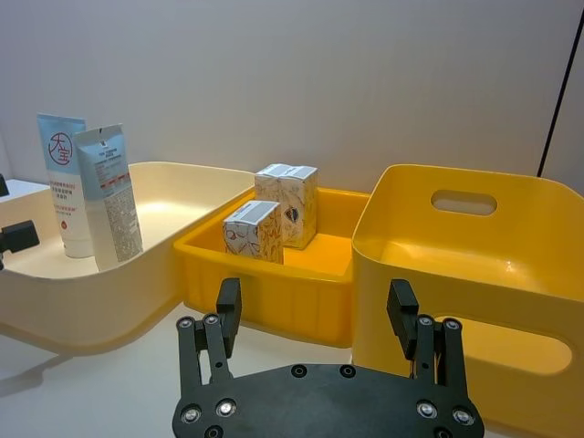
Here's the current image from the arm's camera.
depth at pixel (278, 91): 512 millimetres
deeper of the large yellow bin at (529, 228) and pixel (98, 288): the large yellow bin at (529, 228)
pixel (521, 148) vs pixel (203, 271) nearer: pixel (203, 271)
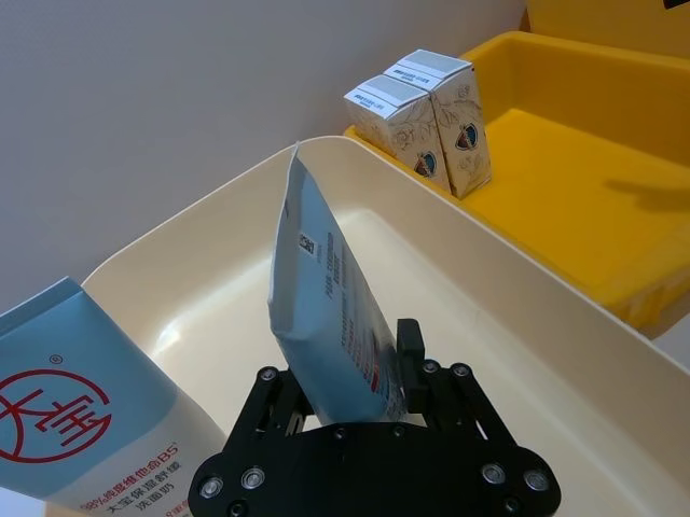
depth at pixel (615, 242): 271 millimetres
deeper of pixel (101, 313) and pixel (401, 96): pixel (401, 96)
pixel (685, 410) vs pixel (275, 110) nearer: pixel (685, 410)
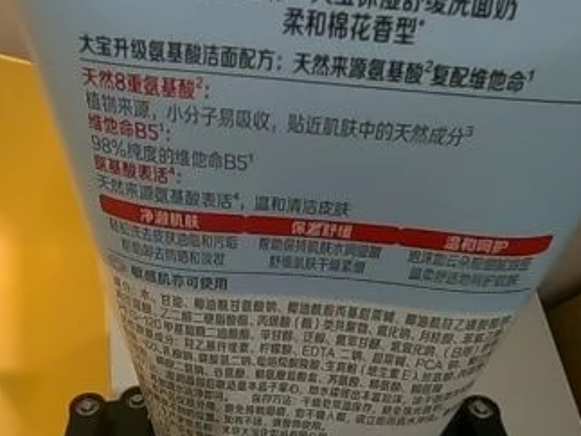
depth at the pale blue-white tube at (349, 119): 70 millimetres
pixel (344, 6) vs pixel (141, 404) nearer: pixel (344, 6)
